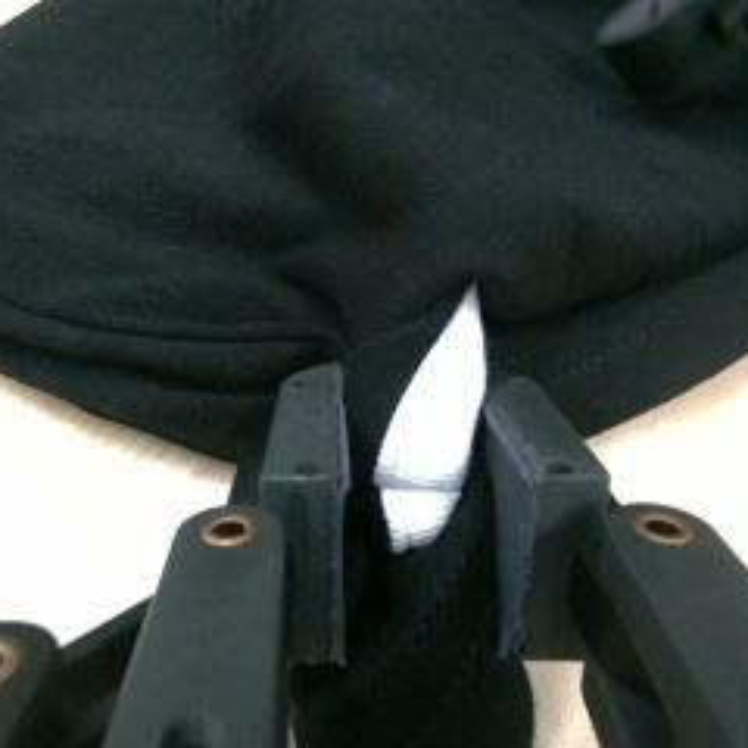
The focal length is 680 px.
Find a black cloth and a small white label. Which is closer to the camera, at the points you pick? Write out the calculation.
Black cloth: at (344, 172), depth ≈ 15.5 cm
Small white label: at (434, 422), depth ≈ 10.4 cm
Compare the depths: 10.4 < 15.5
Closer: small white label
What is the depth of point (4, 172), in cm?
14.8
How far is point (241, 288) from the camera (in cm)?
13.4
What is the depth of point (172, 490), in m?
0.098
